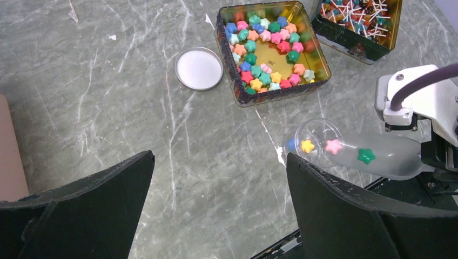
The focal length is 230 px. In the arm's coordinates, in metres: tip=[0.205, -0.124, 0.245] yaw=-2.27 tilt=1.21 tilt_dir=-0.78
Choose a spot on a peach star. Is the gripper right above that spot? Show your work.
Peach star: at (253, 35)
Going straight down, the gripper lands at: (194, 186)
Error right in the picture ≈ 0.094 m
Error up in the picture ≈ 0.280 m
Picture right, in the arm's axes = (cos(yaw), sin(yaw)) = (cos(-2.27), sin(-2.27)) = (-0.644, -0.765)
Picture up, in the arm's axes = (-sin(yaw), cos(yaw)) = (0.765, -0.644)
Move = error right × picture right + error up × picture up = 0.094 × (-0.644, -0.765) + 0.280 × (0.765, -0.644) = (0.154, -0.252) m
Goal = tip + move = (0.205, -0.124) + (0.154, -0.252) = (0.359, -0.376) m
Length of the move = √(0.154² + (-0.252)²) = 0.295 m
Lined up (within 0.02 m)? 0.295 ≥ 0.02, so no
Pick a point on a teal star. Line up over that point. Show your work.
Teal star: at (366, 156)
Going straight down, the gripper lands at: (194, 186)
Error right in the picture ≈ 0.238 m
Error up in the picture ≈ 0.039 m
Picture right, in the arm's axes = (cos(yaw), sin(yaw)) = (cos(-2.27), sin(-2.27)) = (-0.644, -0.765)
Picture up, in the arm's axes = (-sin(yaw), cos(yaw)) = (0.765, -0.644)
Move = error right × picture right + error up × picture up = 0.238 × (-0.644, -0.765) + 0.039 × (0.765, -0.644) = (-0.123, -0.207) m
Goal = tip + move = (0.205, -0.124) + (-0.123, -0.207) = (0.082, -0.331) m
Length of the move = √((-0.123)² + (-0.207)²) = 0.241 m
Already lined up (within 0.02 m)? 0.241 ≥ 0.02, so no
